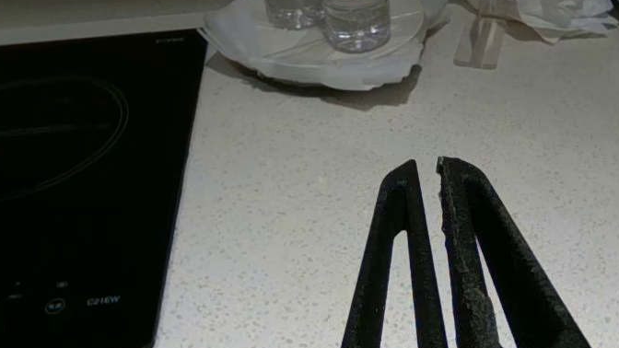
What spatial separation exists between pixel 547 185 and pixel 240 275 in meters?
0.248

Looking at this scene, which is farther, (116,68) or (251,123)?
(116,68)

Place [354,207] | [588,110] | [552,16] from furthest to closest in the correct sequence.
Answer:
[552,16], [588,110], [354,207]

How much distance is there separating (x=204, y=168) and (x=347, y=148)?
12.3 centimetres

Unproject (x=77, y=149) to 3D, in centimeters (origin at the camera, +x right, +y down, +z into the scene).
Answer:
(-20.0, -2.1, 55.0)

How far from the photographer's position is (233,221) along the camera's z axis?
46.8 centimetres

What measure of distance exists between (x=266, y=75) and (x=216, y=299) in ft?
0.822

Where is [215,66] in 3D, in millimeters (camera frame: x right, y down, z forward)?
(-97, -112, 647)

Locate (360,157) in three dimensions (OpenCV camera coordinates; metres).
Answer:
(0.044, -0.013, 0.509)

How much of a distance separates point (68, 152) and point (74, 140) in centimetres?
1.6

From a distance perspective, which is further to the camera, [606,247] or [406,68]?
[406,68]

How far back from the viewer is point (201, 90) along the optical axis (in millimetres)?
612

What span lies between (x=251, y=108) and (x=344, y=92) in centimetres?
9.2

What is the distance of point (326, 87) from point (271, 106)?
59mm

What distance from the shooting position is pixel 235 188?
497 millimetres

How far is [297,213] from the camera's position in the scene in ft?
1.529

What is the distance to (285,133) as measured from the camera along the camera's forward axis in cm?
54.8

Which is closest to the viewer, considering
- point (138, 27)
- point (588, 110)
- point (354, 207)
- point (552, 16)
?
point (354, 207)

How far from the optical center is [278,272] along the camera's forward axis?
0.424 meters

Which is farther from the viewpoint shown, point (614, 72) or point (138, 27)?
point (138, 27)

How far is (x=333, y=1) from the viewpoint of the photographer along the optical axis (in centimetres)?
55.8

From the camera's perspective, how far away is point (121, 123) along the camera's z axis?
57.5 centimetres

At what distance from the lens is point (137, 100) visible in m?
0.603
